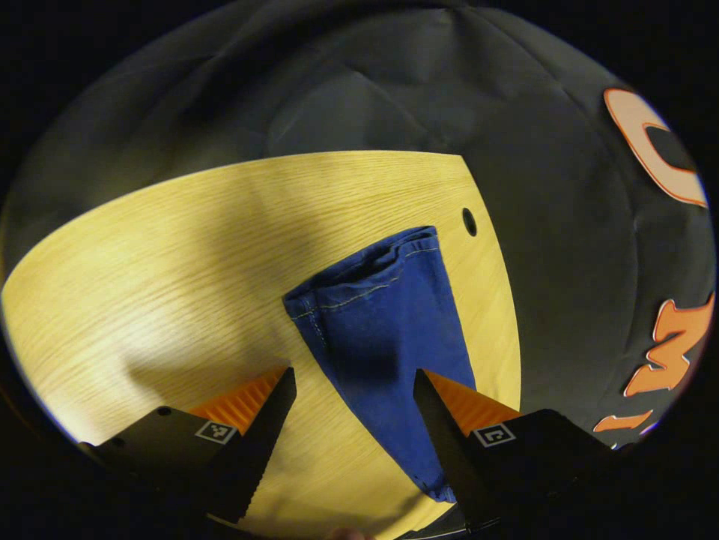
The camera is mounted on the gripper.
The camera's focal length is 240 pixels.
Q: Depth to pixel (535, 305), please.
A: About 0.46 m from the camera.
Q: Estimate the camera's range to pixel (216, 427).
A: 0.06 m or so.
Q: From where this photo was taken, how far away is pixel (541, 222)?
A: 0.37 m, roughly.
